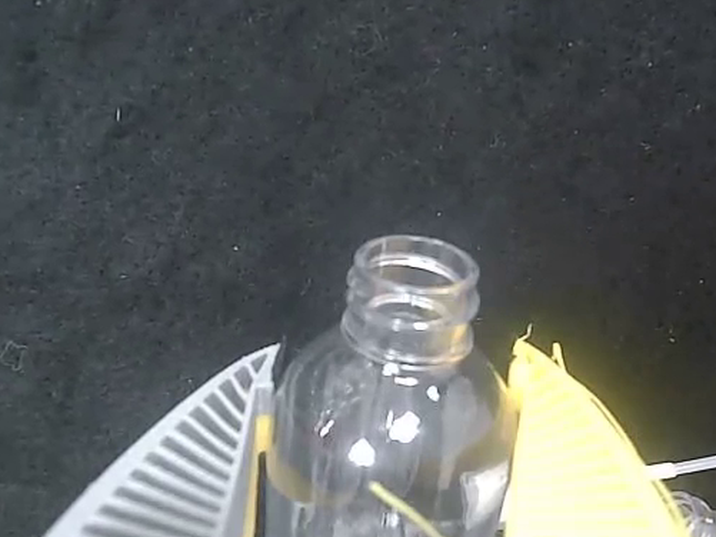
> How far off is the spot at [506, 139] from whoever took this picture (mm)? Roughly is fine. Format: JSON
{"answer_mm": 180}
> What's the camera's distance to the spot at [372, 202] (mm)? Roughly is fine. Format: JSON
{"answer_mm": 181}
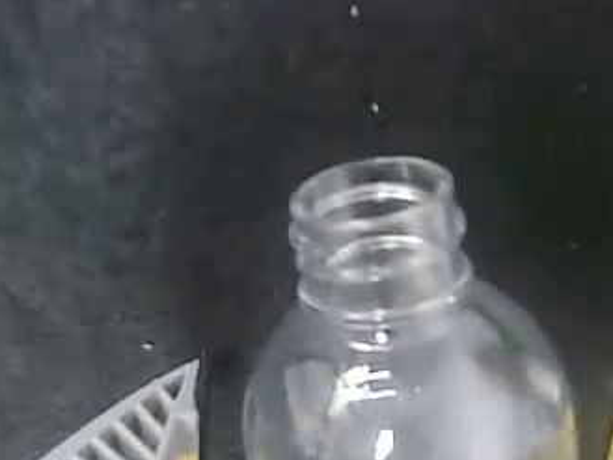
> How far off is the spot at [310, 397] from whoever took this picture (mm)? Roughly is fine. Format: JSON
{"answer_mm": 113}
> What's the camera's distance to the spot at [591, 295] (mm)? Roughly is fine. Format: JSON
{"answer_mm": 132}
